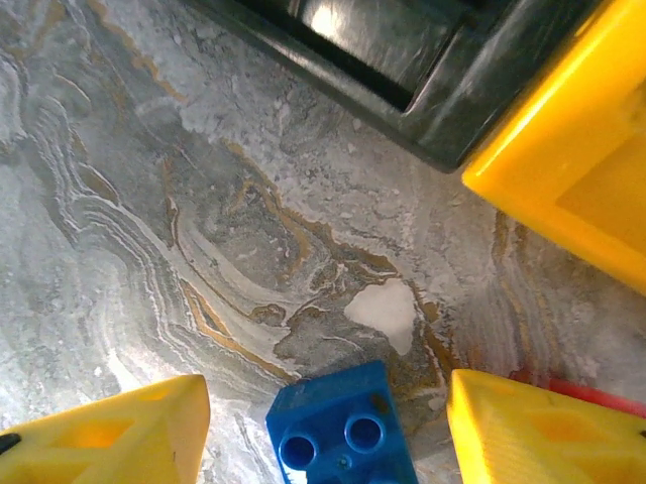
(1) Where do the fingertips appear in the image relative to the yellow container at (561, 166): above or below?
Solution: Below.
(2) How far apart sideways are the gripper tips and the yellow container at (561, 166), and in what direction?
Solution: 1.6 in to the right.
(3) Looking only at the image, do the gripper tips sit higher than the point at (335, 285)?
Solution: No.
